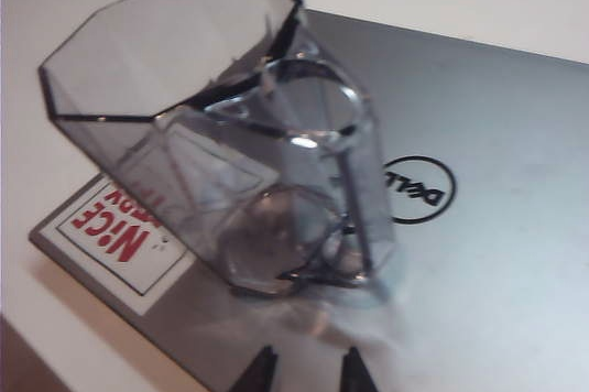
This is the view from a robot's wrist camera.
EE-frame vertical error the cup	up 1.3 inches
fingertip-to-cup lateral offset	left 0.8 inches
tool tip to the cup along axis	2.2 inches
